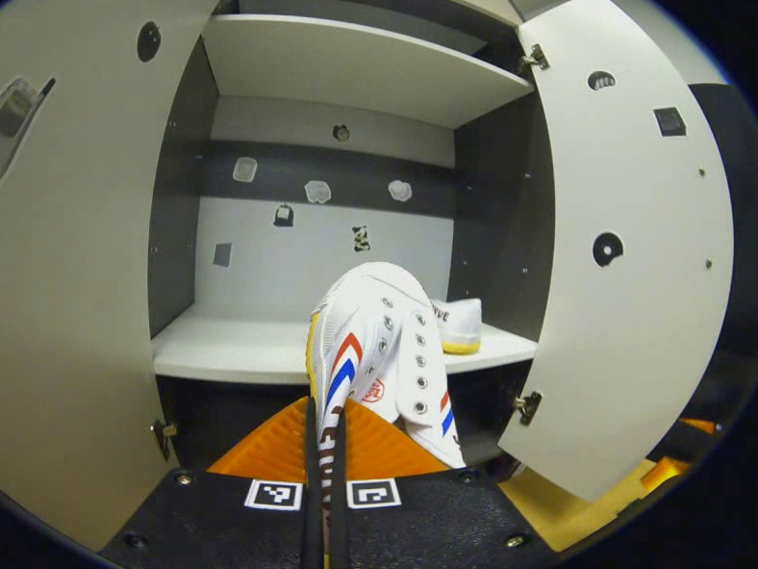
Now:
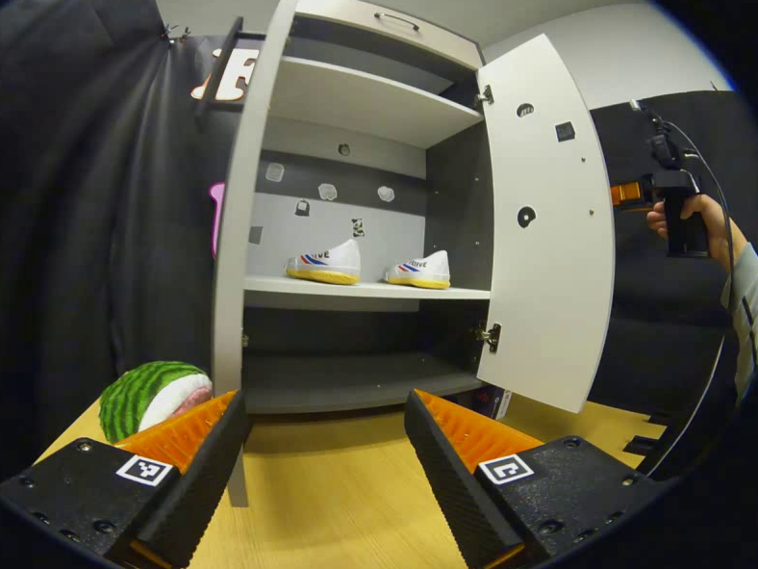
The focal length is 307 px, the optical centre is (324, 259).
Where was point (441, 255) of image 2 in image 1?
[470, 305]
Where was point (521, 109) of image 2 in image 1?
[595, 79]
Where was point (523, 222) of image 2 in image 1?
[602, 258]
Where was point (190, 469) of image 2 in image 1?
on the gripper
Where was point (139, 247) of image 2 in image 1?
hidden
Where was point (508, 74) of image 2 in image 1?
[564, 32]
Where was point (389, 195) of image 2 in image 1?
[404, 193]
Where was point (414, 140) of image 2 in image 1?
[437, 117]
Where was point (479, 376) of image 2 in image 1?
[500, 445]
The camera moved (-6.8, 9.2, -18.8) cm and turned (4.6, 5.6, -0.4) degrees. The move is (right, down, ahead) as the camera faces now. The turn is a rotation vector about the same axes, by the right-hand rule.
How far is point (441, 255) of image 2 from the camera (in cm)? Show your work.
Match in image 1: (470, 305)
Lens distortion: too large to triangulate
Depth by eye: about 50.2 cm
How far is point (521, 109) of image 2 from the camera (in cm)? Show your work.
Match in image 1: (595, 79)
Lens distortion: too large to triangulate
Depth by eye: about 44.5 cm
